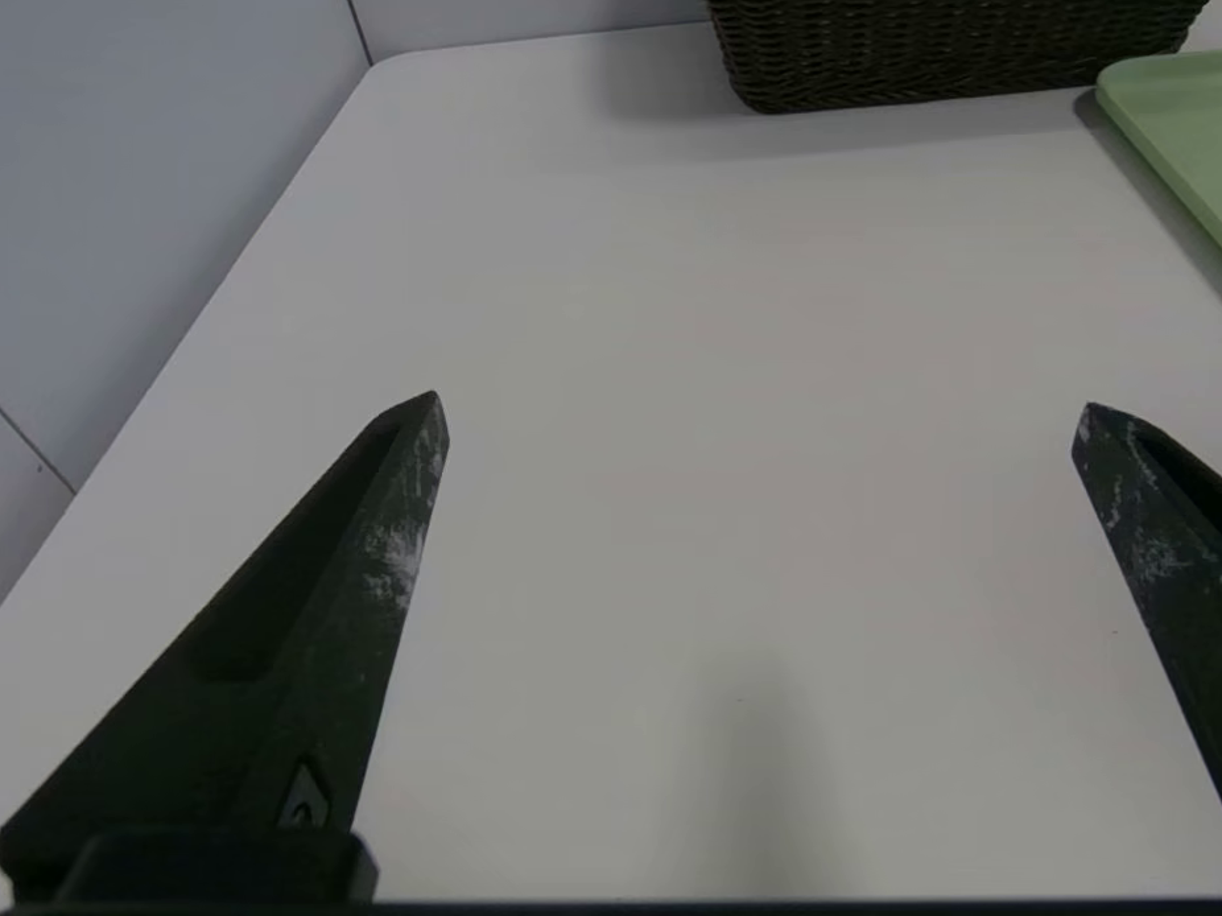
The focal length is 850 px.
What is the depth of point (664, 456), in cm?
28.0
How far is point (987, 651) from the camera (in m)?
0.22
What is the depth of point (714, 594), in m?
0.24
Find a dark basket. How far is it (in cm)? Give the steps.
Location: (845, 36)
Edge pixels: (719, 39), (1181, 39)
Span in pixels = 1181 − 719 = 462 px
True span ≈ 24.2 cm
Depth = focal length × true span ÷ span in pixels = 850 × 24.2 ÷ 462 = 44.5 cm
